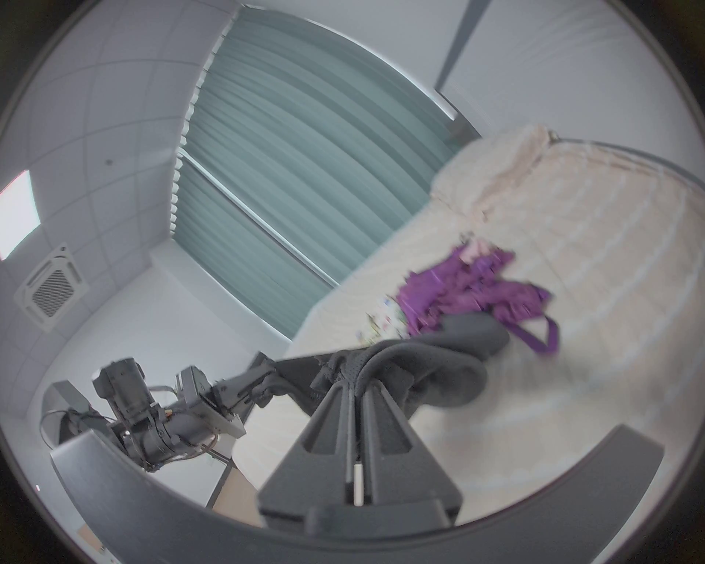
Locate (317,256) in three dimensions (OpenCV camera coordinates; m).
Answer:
(-0.364, -0.268, 1.964)

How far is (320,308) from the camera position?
1.609 meters

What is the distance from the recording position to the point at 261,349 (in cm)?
268.9

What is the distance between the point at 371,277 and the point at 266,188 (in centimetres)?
141.5

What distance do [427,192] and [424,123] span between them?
52.8 cm

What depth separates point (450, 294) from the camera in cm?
34.4

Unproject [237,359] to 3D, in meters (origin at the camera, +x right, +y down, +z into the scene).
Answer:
(-1.746, 1.171, 2.511)

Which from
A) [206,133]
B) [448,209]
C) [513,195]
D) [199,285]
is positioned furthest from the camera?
[199,285]

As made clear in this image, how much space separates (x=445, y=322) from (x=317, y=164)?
1586 millimetres

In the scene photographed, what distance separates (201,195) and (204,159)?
1.517ft

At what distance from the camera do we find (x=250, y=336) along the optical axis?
105.19 inches

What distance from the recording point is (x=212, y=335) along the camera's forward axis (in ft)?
8.000

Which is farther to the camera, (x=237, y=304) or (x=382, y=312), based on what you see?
(x=237, y=304)

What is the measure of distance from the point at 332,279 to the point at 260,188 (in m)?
1.207

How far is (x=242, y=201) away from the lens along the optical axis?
1777 millimetres

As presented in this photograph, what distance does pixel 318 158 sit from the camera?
138.7cm

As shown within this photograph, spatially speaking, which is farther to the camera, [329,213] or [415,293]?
[329,213]

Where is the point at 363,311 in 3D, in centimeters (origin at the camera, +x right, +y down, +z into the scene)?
(5.1, 12.4, 81.7)

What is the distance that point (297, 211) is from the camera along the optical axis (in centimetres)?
171.4

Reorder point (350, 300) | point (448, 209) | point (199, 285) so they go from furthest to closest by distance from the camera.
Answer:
point (199, 285)
point (350, 300)
point (448, 209)

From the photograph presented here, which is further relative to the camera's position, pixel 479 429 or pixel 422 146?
pixel 422 146

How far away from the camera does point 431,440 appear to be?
0.764ft

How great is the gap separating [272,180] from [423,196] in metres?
1.361
